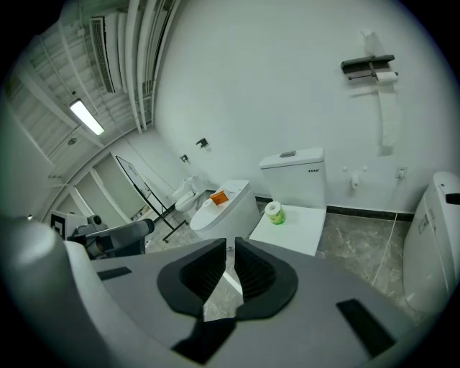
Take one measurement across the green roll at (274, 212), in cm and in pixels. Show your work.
Physical size ≈ 13.4 cm
Edge pixels: (269, 202), (280, 224)
Size in the image = √((280 - 269)² + (224 - 202)²) = 25 px
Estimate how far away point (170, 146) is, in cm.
288.4
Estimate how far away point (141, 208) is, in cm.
277.4
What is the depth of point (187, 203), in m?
1.834
